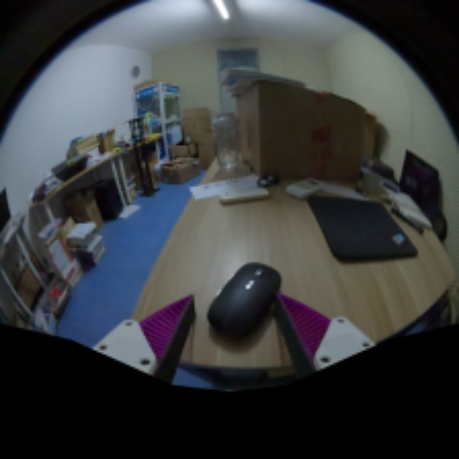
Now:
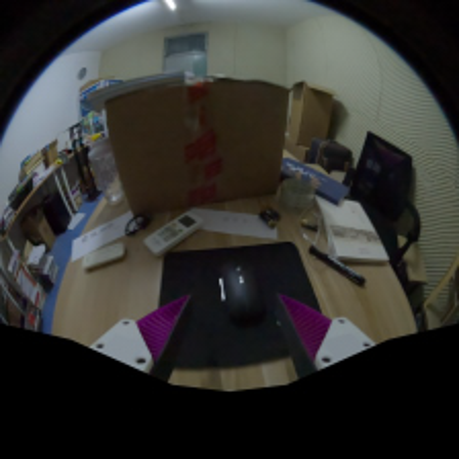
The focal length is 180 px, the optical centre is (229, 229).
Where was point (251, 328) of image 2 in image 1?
[381, 238]
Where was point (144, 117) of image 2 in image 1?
[288, 102]
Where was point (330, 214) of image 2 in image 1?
[395, 197]
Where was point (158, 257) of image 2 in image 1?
[302, 199]
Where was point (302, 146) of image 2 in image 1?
hidden
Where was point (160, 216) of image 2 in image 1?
[285, 180]
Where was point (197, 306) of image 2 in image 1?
[347, 224]
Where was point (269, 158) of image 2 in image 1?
[357, 153]
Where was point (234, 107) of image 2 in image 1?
[340, 113]
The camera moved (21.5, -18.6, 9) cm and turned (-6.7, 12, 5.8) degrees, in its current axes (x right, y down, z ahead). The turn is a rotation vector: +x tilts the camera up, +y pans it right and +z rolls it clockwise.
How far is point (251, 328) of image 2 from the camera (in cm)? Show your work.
In image 1: (381, 238)
Lens distortion: too large to triangulate
Estimated depth ≈ 22.7 cm
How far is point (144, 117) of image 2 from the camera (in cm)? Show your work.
In image 1: (288, 102)
Lens distortion: too large to triangulate
Estimated depth ≈ 27.1 cm
